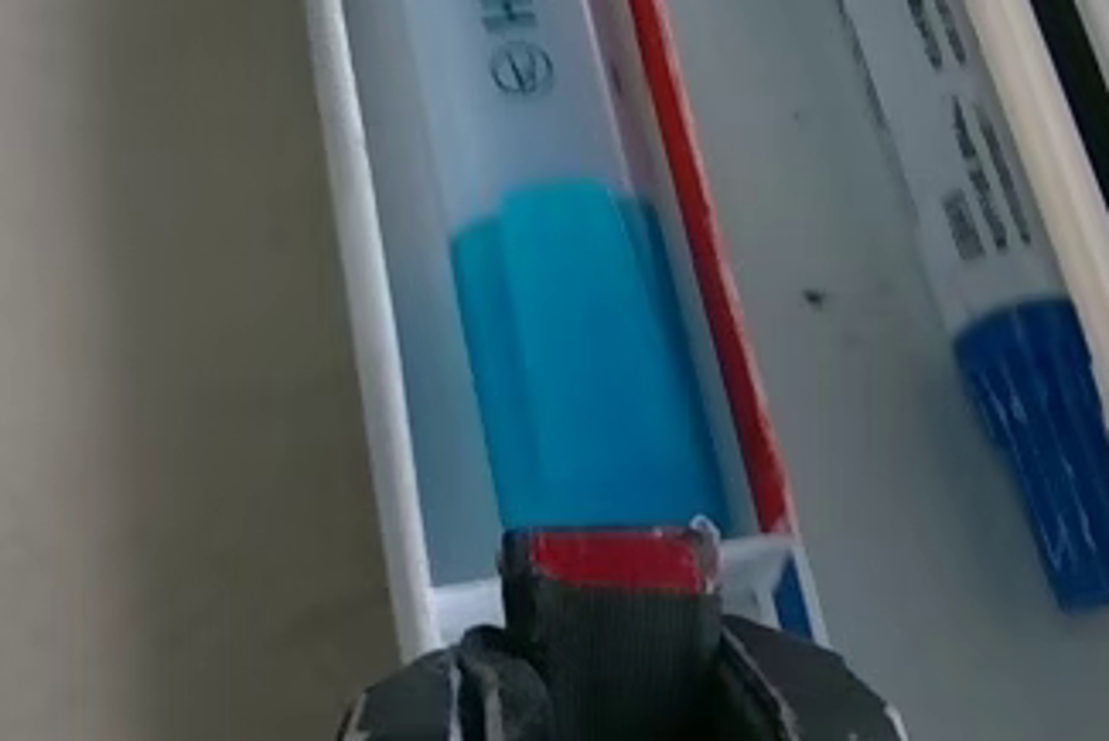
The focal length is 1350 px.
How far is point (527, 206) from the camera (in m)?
0.147
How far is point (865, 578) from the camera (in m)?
0.148
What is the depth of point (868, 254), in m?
0.159
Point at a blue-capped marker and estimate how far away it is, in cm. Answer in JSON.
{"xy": [984, 244], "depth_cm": 14.8}
